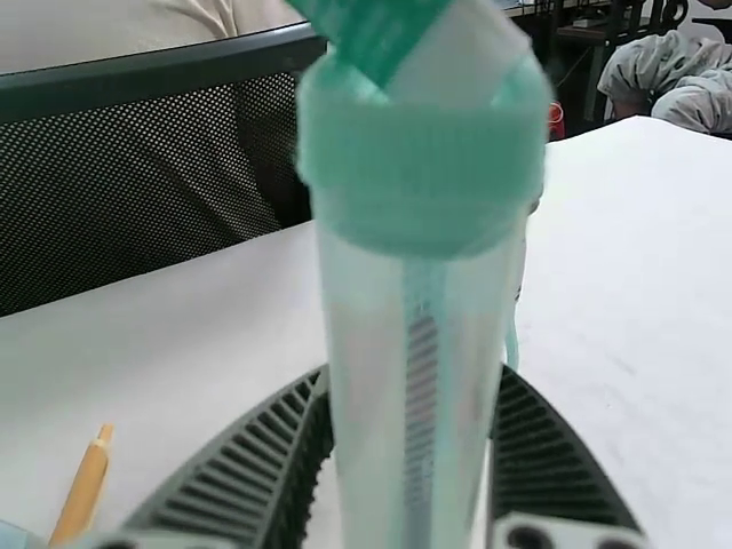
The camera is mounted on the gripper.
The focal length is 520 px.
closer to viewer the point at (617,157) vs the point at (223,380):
the point at (223,380)
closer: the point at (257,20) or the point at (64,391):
the point at (64,391)
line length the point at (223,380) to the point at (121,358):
8 cm
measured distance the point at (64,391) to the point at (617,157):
54 cm
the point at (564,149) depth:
57 cm
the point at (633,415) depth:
27 cm
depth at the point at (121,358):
34 cm
